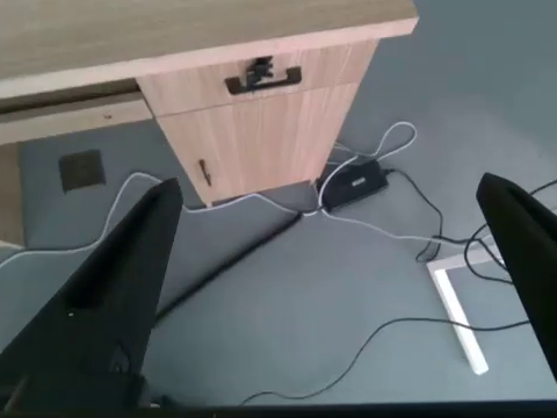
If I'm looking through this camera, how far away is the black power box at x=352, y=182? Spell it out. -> one hundred eight centimetres
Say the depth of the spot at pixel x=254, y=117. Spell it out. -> fifty-seven centimetres
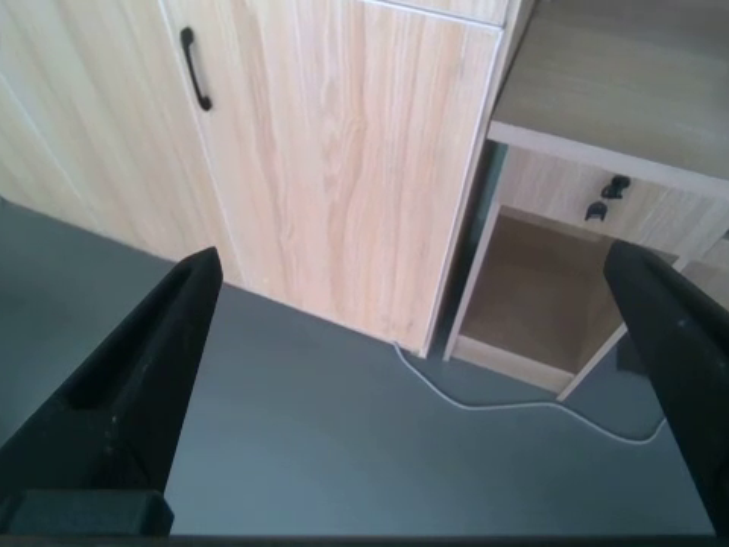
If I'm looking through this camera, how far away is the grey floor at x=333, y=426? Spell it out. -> one hundred five centimetres
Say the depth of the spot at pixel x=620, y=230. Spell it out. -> sixty-five centimetres
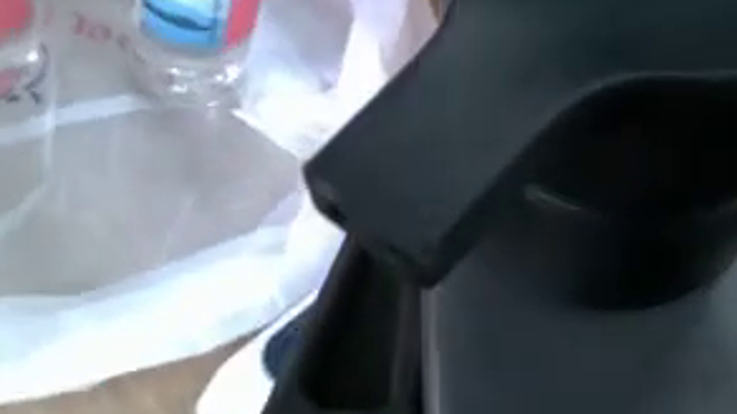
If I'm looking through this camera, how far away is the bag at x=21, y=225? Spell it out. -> thirty-nine centimetres
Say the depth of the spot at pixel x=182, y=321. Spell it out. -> thirty-five centimetres
